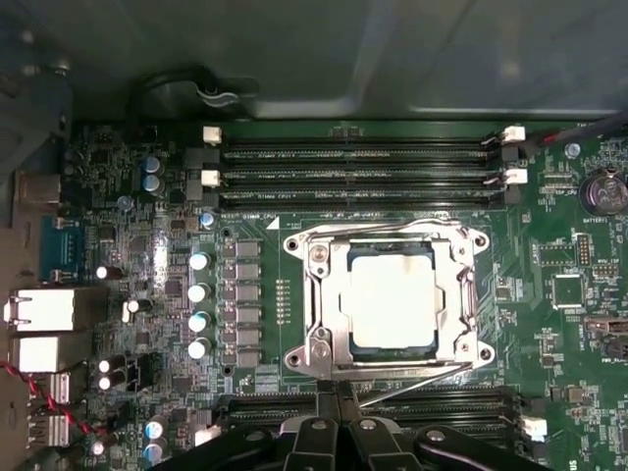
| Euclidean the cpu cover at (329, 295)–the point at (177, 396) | 0.087 m. |
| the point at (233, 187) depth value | 0.188 m. |
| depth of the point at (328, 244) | 0.186 m. |
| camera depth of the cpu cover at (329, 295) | 0.184 m. |
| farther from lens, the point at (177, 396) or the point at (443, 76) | The point at (177, 396). |
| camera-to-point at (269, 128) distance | 0.195 m. |
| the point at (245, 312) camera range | 0.181 m. |
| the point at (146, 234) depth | 0.189 m. |
